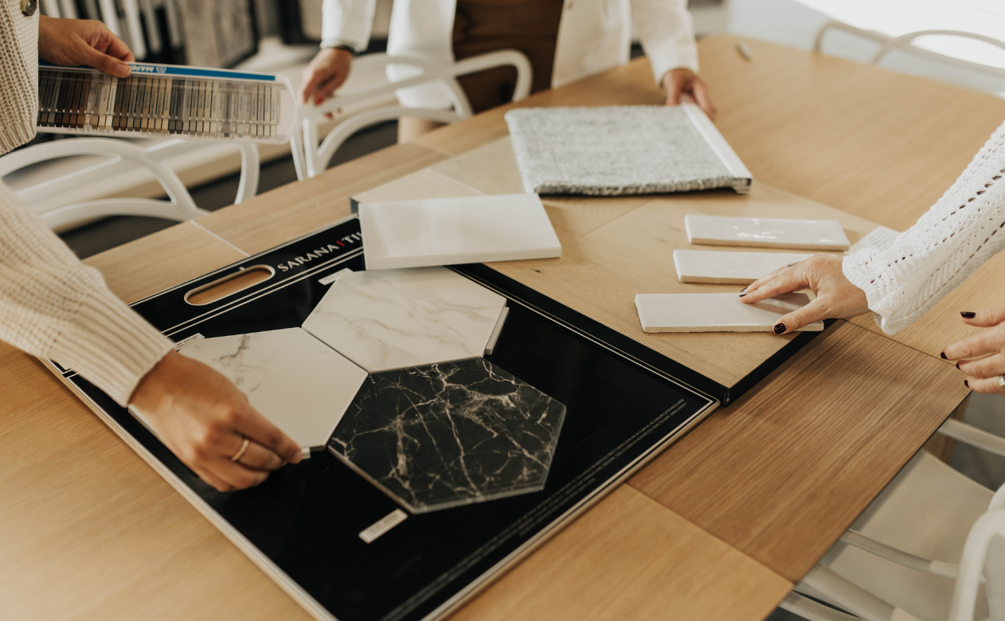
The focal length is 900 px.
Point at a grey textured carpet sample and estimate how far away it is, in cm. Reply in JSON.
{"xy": [612, 150], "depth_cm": 112.9}
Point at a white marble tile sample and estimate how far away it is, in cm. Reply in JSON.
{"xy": [456, 232], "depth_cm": 94.9}
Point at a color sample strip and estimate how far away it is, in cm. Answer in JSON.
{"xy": [158, 103], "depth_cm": 96.0}
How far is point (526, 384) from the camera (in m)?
0.788
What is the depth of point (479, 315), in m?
0.865
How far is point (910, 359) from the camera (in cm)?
85.8
